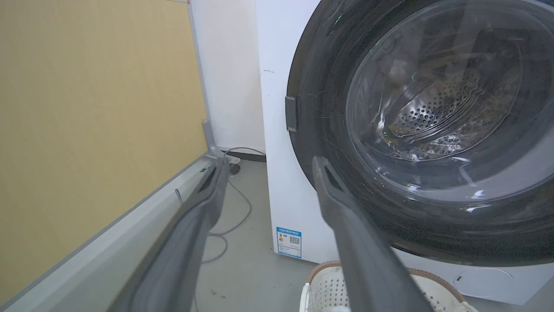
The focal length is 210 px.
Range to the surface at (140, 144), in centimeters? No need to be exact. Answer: around 79 centimeters
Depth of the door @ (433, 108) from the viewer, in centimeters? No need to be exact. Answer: around 36 centimeters
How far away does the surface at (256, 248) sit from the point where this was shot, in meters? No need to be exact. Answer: around 0.69 meters
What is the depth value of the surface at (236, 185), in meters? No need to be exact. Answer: around 1.01 meters
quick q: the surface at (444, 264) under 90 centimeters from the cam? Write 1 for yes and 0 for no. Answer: 1
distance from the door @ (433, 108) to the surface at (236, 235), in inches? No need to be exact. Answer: around 27 inches
